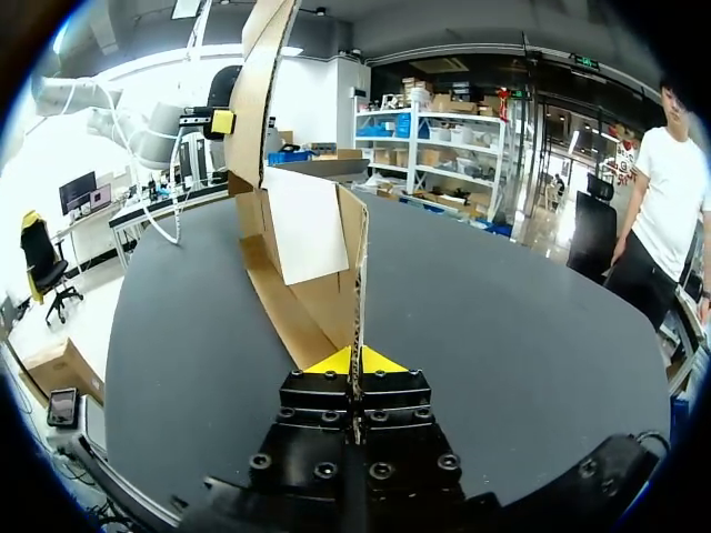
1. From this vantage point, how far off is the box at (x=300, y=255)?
108 mm
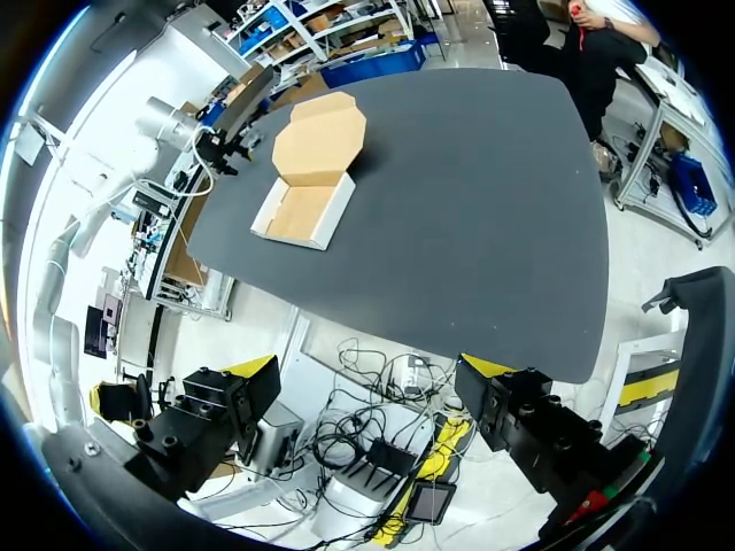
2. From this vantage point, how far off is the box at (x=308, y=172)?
455 mm
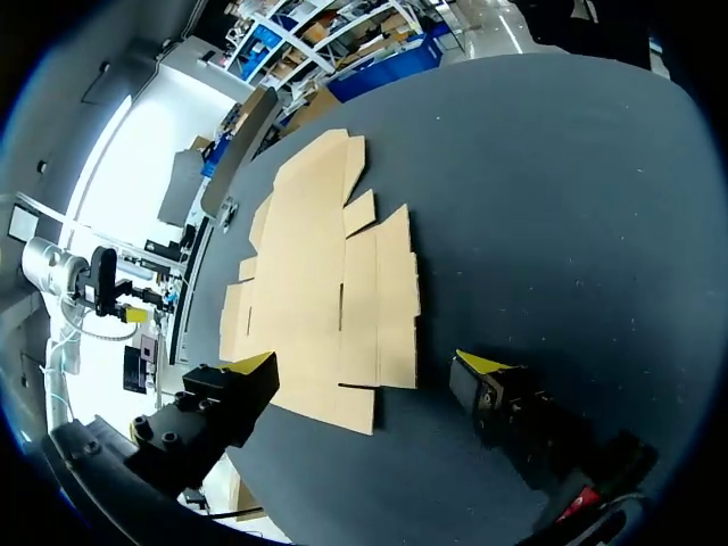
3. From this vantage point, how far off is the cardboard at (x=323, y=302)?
233 mm
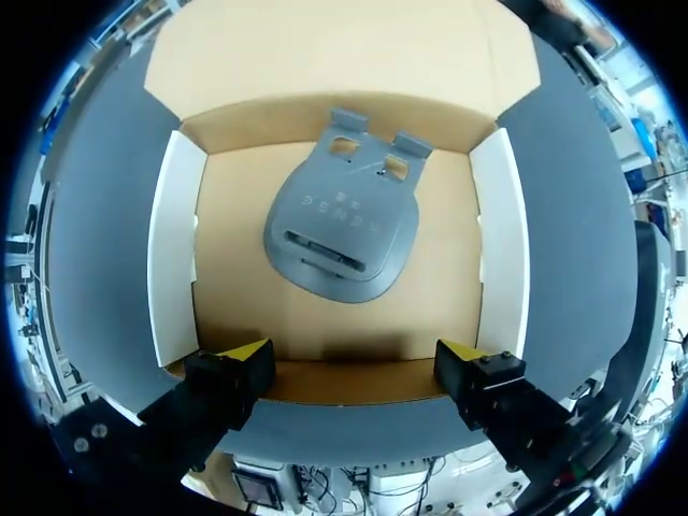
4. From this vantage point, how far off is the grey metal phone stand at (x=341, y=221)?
114 mm
